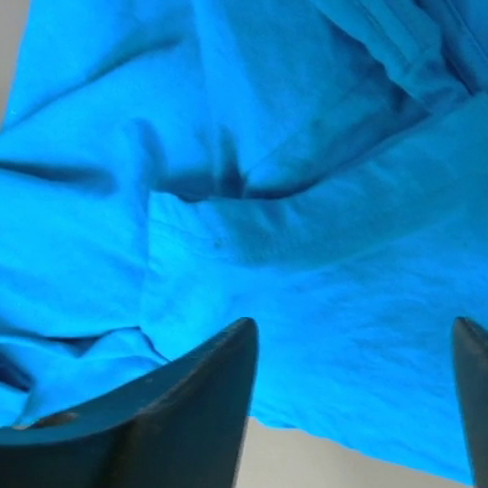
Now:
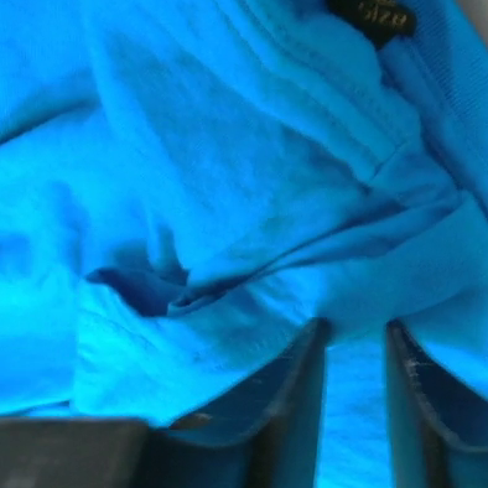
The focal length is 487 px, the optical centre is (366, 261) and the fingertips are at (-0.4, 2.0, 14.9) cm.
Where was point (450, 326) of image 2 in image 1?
[465, 224]
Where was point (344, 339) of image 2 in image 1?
[375, 245]
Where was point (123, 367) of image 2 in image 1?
[179, 273]
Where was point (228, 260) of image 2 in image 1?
[279, 166]
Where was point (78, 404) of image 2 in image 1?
[144, 316]
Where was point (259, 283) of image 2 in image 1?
[303, 194]
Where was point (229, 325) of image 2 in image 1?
[277, 225]
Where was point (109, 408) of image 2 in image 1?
[168, 315]
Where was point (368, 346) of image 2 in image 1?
[397, 258]
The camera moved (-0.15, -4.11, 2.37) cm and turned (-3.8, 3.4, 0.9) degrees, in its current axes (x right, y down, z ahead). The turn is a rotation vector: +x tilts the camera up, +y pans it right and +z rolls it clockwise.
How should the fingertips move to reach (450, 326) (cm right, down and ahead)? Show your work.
In image 1: (465, 224)
Lens distortion: small
Without the rotation = (465, 224) rotated by (3.8, -3.4, -0.9) degrees = (435, 191)
Shift in y = 191 − 326 = -135 px
Pixels from centre = 191 − 261 = -70 px
Depth = (focal length × move down − pixels from centre × move ahead) / shift = (487 × (-4.11) − (-70) × 2.37) / (-135) = (-2001.57 − (-165.9)) / (-135) = -1835.67 / (-135) = 13.6 cm
Right of the camera = (x − centre x) × depth / focal length = (450 − 366) × 13.6 / 487 = 2.3 cm
Down from the camera = (y − centre y) × depth / focal length = (326 − 261) × 13.6 / 487 = 1.8 cm
From the fingertips = (right, down, depth) − fingertips = (2.3, 1.8, 13.6) − (-0.4, 2.0, 14.9) = (2.7, -0.2, -1.3) cm
Would closing now pinch that exact spot? maybe
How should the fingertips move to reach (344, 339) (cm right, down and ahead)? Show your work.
In image 1: (375, 245)
Lens distortion: small
Without the rotation = (375, 245) rotated by (3.8, -3.4, -0.9) degrees = (346, 213)
Shift in y = 213 − 339 = -126 px
Pixels from centre = 213 − 261 = -48 px
Depth = (focal length × move down − pixels from centre × move ahead) / shift = (487 × (-4.11) − (-48) × 2.37) / (-126) = (-2001.57 − (-113.76)) / (-126) = -1887.81 / (-126) = 15.0 cm
Right of the camera = (x − centre x) × depth / focal length = (344 − 366) × 15.0 / 487 = -0.7 cm
Down from the camera = (y − centre y) × depth / focal length = (339 − 261) × 15.0 / 487 = 2.4 cm
From the fingertips = (right, down, depth) − fingertips = (-0.7, 2.4, 15.0) − (-0.4, 2.0, 14.9) = (-0.3, 0.4, 0.1) cm
Would closing now pinch that exact spot? yes
